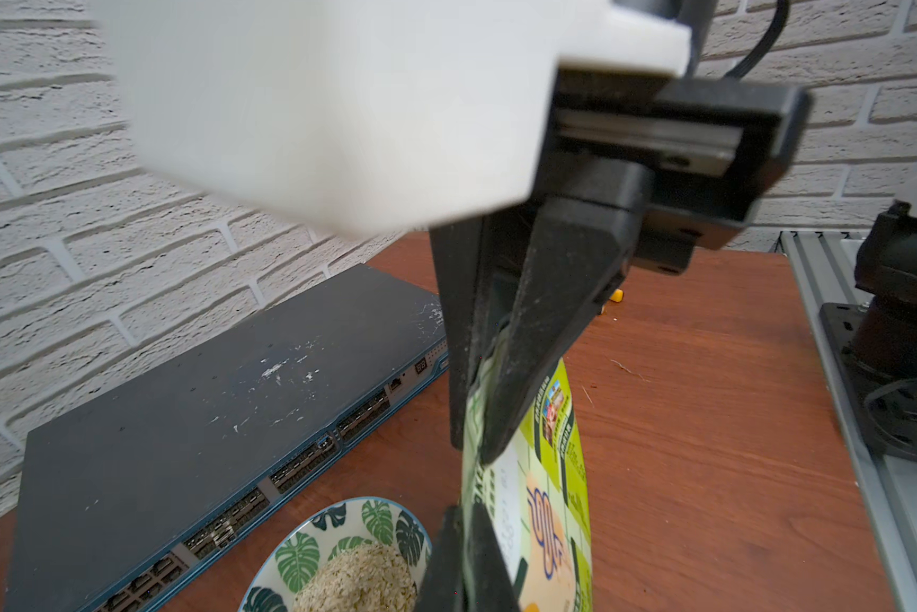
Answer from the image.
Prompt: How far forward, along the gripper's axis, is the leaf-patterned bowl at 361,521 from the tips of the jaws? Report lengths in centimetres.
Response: roughly 10.5 cm

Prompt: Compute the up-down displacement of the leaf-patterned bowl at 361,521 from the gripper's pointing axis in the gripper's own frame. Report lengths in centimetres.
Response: down 15.3 cm

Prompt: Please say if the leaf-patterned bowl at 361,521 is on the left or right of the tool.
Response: left

